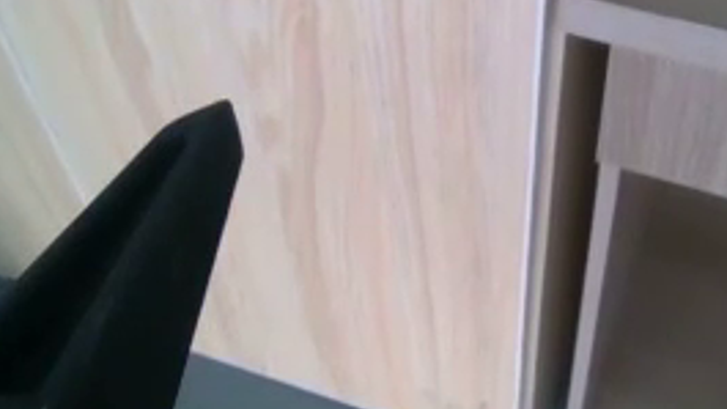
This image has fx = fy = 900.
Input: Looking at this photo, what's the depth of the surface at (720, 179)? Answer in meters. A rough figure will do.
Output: 0.53
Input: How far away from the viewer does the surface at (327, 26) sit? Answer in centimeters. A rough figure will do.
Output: 57
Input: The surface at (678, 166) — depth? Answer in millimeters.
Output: 534
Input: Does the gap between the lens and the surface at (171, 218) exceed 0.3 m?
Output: no
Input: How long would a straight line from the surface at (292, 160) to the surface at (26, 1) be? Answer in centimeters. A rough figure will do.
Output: 22
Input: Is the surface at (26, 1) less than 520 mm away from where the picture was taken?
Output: no
